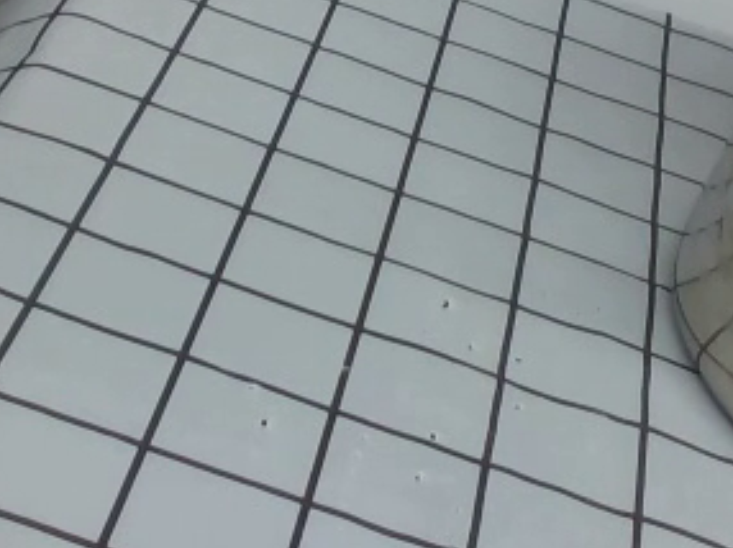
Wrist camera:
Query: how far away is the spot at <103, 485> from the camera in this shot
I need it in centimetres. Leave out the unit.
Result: 45.1
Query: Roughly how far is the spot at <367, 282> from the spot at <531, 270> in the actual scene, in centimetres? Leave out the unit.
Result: 7.0
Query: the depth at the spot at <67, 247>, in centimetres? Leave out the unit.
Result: 52.4
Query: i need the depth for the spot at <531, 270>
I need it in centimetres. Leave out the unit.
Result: 59.0
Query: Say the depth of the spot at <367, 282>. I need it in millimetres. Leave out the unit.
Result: 557
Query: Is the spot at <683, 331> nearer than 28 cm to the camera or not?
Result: No
